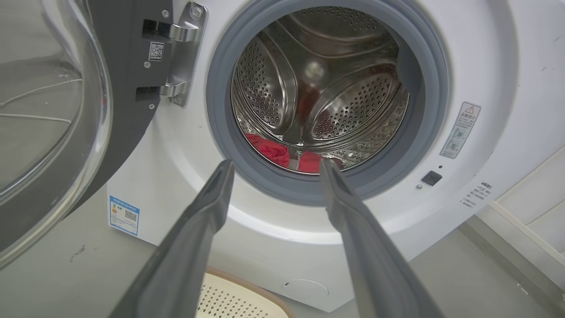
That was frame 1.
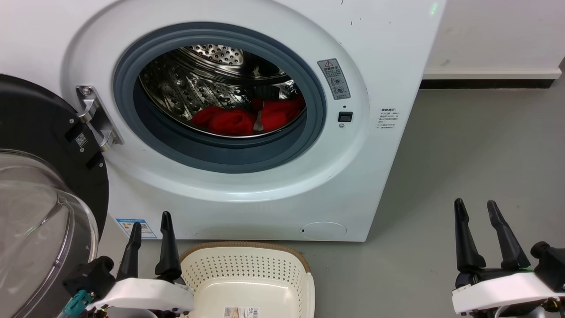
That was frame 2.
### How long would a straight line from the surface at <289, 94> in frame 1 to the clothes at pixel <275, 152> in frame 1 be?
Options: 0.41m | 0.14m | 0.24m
0.24m

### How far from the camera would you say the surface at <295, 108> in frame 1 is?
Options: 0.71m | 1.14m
0.71m

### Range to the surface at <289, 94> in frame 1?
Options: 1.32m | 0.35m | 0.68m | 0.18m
0.68m

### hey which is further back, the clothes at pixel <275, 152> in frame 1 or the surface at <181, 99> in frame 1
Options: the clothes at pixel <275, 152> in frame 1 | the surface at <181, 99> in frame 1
the clothes at pixel <275, 152> in frame 1

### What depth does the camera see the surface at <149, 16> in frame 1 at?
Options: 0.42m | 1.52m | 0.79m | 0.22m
0.22m

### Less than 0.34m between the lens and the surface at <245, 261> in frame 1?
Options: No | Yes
No

